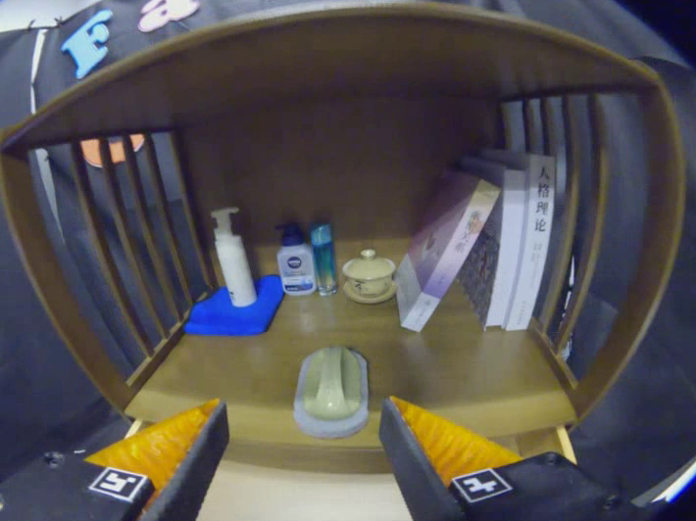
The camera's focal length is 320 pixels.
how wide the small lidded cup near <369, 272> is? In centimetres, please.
7.6

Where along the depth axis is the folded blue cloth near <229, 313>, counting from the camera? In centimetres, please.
48.1

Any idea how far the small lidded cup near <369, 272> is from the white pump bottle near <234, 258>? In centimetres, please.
20.9

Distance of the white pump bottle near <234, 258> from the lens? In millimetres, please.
485

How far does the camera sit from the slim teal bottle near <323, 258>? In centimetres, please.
50.7

